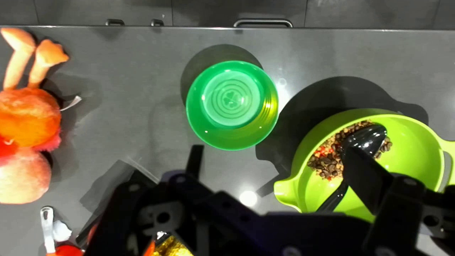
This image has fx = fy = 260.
For the green bowl near x=233, y=95, the width is 121 mm.
The Euclidean distance from the black utensil near x=367, y=139 to the green bowl near x=233, y=95 measures 197 mm.
In the comparison between the black utensil near x=367, y=139 and the orange plush toy near x=30, y=116, the closer to the camera is the orange plush toy.
The z-distance from the camera to the green bowl near x=233, y=95 is 373 mm.
